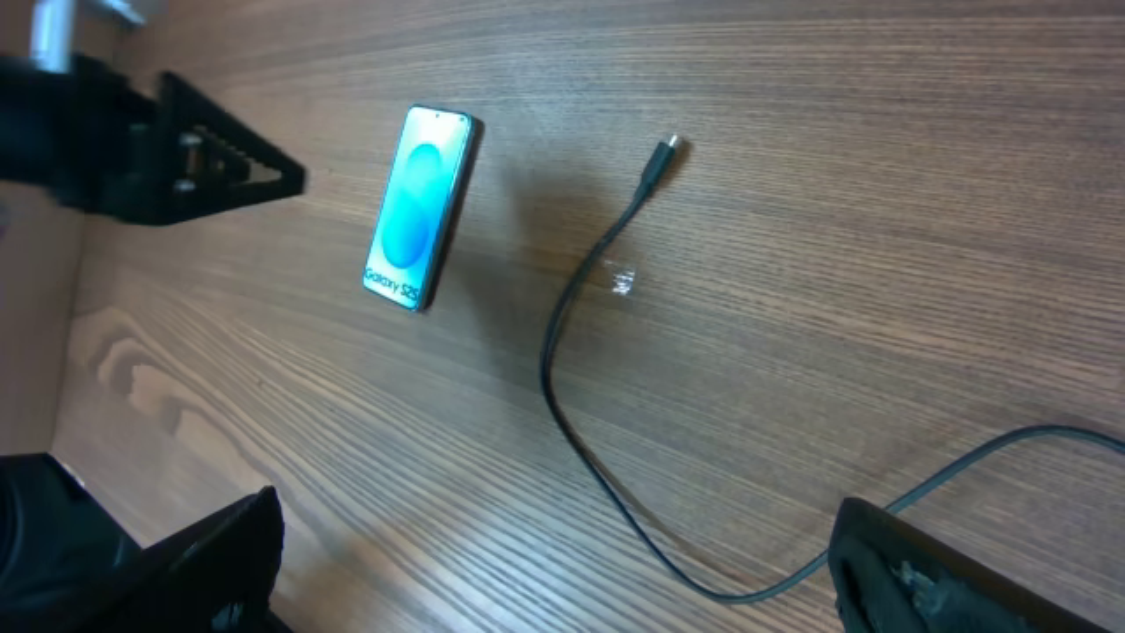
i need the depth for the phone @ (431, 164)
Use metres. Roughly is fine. 0.41 metres
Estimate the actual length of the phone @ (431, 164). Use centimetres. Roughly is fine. 14 centimetres
